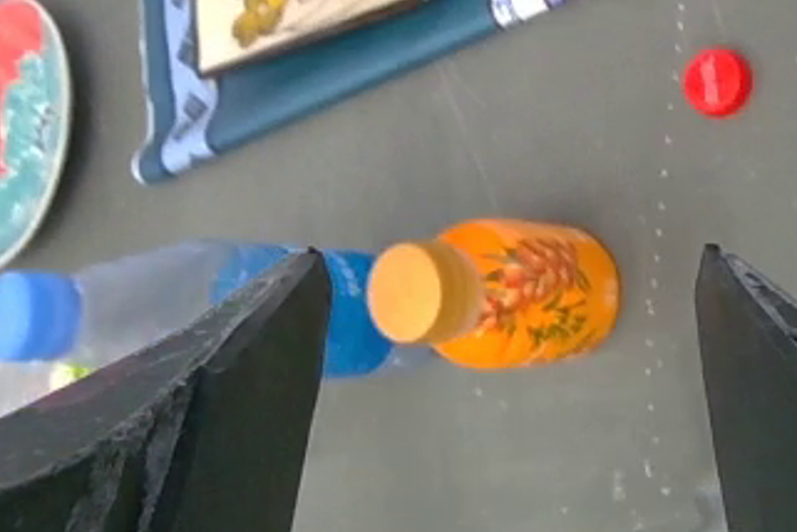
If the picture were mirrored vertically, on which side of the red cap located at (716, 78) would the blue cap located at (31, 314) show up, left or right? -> Left
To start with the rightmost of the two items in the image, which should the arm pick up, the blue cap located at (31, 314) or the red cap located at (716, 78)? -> The red cap
